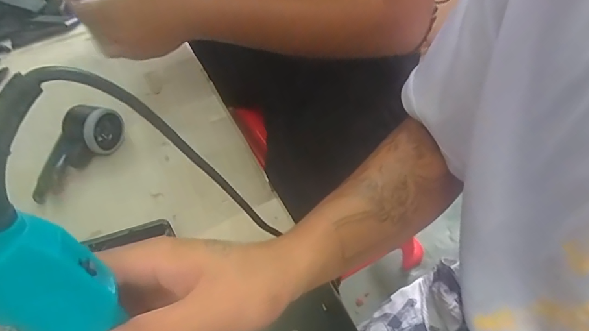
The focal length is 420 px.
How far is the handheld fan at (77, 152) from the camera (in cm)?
52.5
